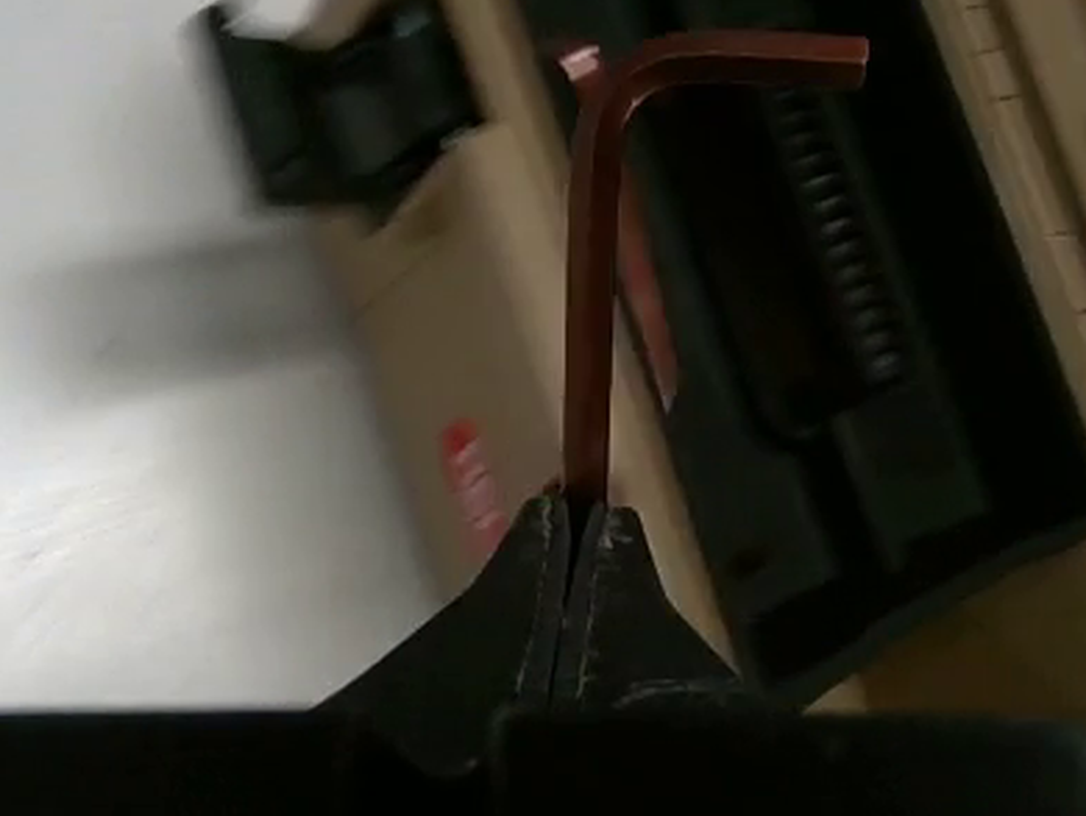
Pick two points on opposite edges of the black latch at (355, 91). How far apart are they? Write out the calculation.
Real size ≈ 6.3 cm
Endpoints: (240, 130), (459, 58)
Apparent size = √((459 − 240)² + (130 − 58)²) = 231 px
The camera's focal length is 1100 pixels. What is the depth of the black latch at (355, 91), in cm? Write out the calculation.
Depth = focal length × real size / apparent size = 1100 × 6.3 / 231 = 30.0 cm
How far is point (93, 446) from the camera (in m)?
0.373
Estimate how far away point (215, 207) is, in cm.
41.8
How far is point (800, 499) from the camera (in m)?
0.381
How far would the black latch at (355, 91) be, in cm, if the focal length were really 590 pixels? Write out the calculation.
Depth = focal length × real size / apparent size = 590 × 6.3 / 231 = 16.1 cm
